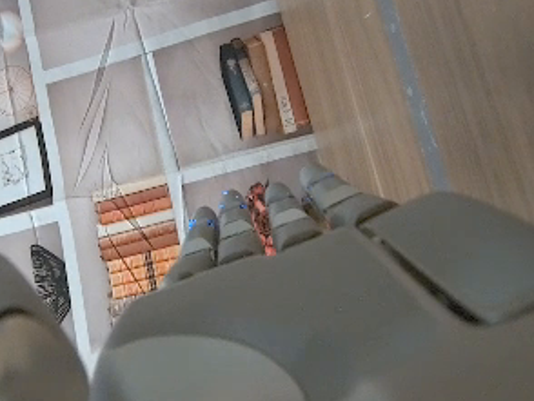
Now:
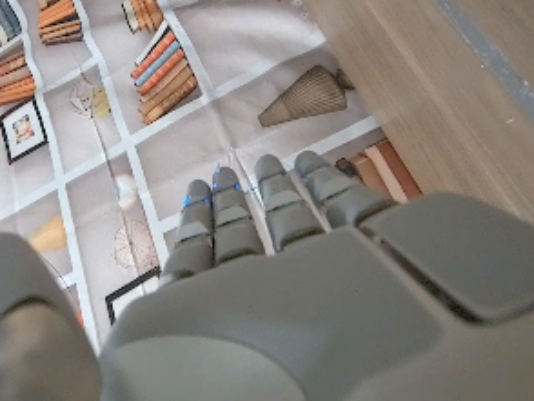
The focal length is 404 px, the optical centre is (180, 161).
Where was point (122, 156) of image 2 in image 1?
out of view
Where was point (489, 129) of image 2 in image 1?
[353, 23]
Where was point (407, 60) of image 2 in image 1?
out of view
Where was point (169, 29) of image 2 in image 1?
out of view
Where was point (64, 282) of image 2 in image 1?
out of view
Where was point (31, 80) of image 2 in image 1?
out of view
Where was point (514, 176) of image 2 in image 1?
[362, 74]
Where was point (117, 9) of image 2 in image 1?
out of view
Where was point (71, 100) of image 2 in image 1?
out of view
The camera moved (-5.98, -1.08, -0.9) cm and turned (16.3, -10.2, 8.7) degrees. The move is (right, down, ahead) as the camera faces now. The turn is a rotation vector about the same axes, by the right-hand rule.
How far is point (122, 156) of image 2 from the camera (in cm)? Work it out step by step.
Match in image 1: out of view, so can't triangulate
Estimated depth ≈ 67.6 cm
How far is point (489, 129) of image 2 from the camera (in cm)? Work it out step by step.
Match in image 1: (353, 23)
Lens distortion: small, but non-square pixels can throw off triangulation
Estimated depth ≈ 31.1 cm
